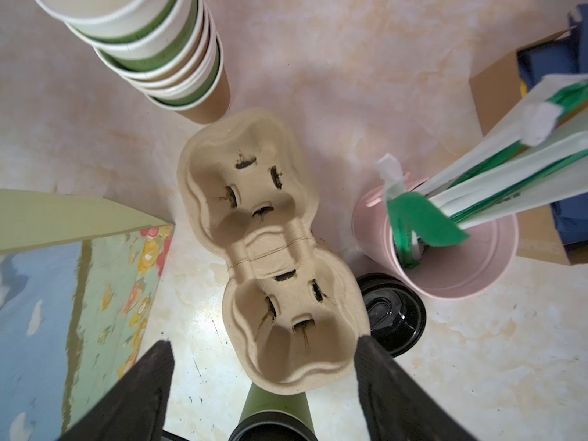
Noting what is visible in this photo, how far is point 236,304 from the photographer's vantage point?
202 mm

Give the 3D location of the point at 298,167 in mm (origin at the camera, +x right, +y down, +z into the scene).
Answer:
(2, -39, 191)

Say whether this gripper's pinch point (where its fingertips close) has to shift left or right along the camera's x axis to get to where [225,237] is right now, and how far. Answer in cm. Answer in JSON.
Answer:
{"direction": "left", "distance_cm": 4.6}

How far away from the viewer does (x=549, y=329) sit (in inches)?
13.31

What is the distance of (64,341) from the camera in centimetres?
15.8

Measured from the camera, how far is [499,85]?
0.28m

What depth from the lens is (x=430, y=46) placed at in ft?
1.04

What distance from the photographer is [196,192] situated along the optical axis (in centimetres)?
19.5

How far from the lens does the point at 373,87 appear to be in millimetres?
316

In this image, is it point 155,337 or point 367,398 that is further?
point 155,337

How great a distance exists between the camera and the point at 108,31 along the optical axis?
120 millimetres

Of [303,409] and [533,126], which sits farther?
[303,409]

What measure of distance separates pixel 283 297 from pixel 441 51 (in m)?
0.33

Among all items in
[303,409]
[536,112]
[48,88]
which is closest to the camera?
[536,112]

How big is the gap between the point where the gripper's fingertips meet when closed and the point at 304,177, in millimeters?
125

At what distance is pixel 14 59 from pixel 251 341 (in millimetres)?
483

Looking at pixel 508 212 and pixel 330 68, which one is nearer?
pixel 508 212

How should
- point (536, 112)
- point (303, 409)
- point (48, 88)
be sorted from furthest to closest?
point (48, 88) → point (303, 409) → point (536, 112)

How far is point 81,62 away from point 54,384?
0.36m

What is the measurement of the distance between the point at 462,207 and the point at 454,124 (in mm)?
163

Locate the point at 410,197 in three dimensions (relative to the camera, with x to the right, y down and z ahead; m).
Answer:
(0.053, -0.011, 0.123)

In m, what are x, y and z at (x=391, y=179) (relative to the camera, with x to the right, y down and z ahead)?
(0.047, -0.019, 0.130)

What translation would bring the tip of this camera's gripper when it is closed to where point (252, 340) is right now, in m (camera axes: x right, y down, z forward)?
(-0.022, 0.046, 0.108)

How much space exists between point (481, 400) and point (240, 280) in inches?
13.31

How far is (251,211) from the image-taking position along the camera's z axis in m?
0.23

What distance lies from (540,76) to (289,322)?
32.8cm

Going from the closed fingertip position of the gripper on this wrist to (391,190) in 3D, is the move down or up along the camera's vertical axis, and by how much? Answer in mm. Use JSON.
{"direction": "up", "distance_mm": 60}
